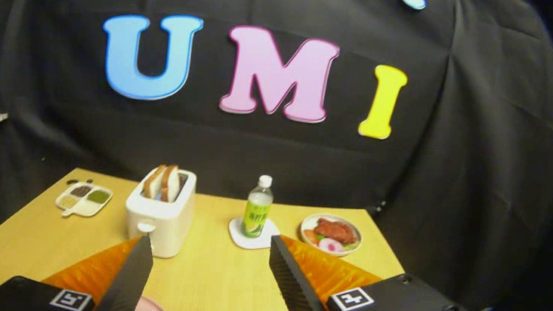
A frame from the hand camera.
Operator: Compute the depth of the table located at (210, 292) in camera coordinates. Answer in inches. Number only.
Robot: 17.9
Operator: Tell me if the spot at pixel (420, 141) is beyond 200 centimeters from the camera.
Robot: No
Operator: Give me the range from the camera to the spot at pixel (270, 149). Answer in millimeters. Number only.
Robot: 878
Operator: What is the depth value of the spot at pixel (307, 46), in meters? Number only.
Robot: 0.747
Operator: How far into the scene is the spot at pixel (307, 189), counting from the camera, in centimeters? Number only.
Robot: 97.9
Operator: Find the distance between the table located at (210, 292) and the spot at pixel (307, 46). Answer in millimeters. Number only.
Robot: 846
